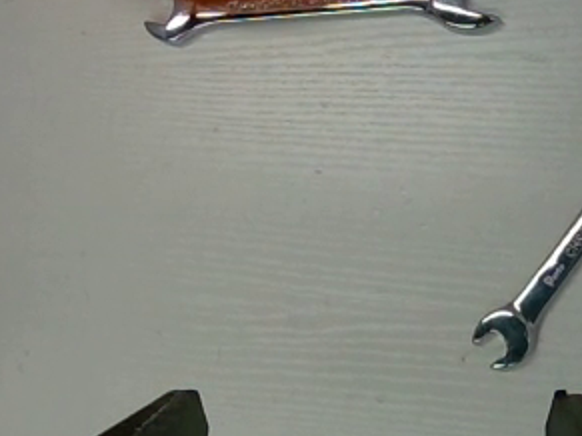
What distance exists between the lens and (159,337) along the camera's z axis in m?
0.334

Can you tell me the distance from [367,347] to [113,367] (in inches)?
4.60

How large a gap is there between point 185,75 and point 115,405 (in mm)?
143

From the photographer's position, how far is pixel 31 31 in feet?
1.220

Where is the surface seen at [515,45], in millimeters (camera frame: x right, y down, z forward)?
(79, -61, 279)

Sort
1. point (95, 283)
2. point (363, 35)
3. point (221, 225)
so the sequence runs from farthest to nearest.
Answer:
point (95, 283) → point (221, 225) → point (363, 35)

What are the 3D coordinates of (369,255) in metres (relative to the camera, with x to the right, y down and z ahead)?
(0.030, 0.014, 0.297)

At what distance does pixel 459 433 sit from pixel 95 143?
0.646ft

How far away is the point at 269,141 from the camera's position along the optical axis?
0.318m

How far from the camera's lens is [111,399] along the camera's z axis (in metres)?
0.343

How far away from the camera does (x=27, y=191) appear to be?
36.8cm

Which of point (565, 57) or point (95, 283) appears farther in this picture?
point (95, 283)

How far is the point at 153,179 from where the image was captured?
340 millimetres

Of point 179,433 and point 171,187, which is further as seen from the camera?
point 171,187

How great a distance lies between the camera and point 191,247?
1.083 feet

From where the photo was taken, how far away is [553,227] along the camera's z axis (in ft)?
0.881

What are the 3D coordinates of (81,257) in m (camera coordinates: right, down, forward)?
(-0.091, 0.018, 0.354)

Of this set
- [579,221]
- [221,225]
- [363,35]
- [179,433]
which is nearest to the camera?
[179,433]

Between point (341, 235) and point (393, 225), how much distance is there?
2.1cm

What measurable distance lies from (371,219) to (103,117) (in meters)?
0.130

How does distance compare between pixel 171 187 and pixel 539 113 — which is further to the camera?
pixel 171 187

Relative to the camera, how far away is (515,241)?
10.78 inches

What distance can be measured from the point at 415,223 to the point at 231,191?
0.256 ft
